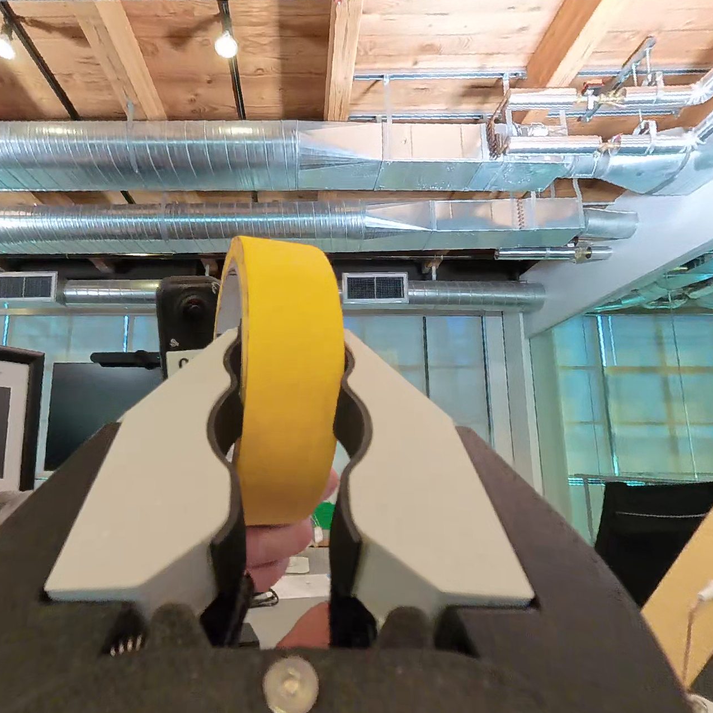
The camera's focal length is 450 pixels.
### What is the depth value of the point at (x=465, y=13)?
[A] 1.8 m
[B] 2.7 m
B

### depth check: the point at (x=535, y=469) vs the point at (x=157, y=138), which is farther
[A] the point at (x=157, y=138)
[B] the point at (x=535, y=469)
B

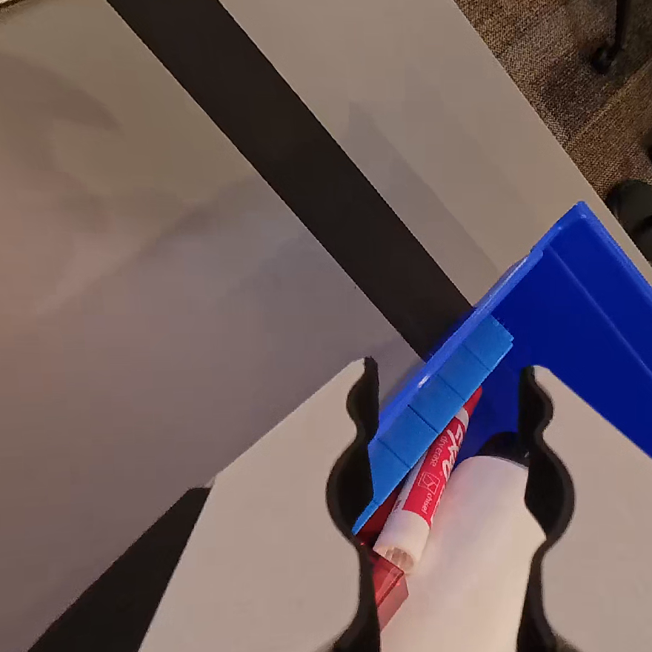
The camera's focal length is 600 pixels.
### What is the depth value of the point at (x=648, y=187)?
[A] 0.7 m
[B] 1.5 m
B

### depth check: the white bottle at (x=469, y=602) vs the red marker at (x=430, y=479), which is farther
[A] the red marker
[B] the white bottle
A

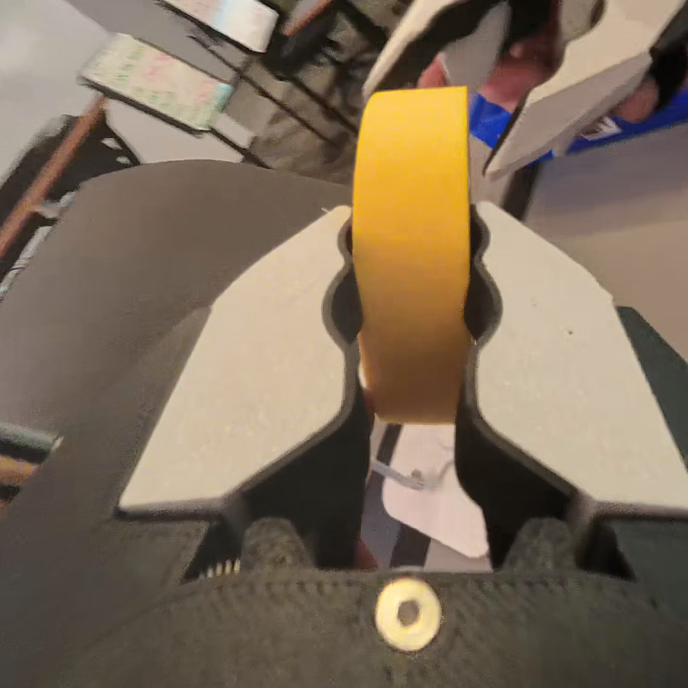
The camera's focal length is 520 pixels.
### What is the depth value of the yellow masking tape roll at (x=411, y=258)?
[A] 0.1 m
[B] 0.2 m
A

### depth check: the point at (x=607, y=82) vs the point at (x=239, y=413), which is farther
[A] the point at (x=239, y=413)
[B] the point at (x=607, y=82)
B

